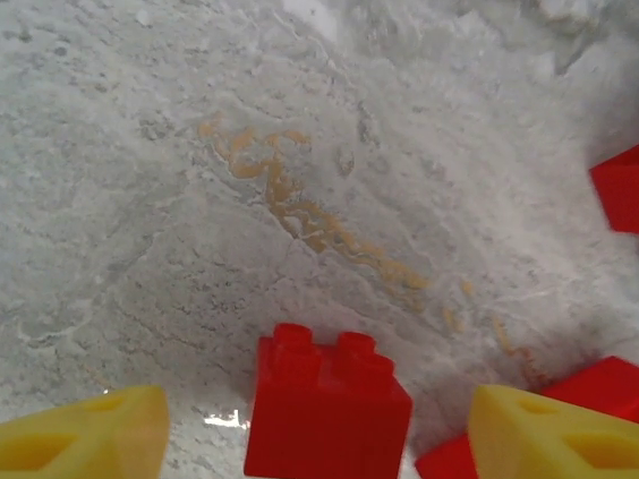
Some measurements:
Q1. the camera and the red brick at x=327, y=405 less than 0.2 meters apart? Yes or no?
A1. yes

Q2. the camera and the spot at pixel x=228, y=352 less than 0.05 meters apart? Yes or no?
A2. no

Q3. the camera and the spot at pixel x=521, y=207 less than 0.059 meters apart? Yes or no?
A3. no

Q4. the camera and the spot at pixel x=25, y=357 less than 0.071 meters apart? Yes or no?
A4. no

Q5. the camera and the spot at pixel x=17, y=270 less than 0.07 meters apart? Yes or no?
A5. no

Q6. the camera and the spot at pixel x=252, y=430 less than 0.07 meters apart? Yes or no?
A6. no

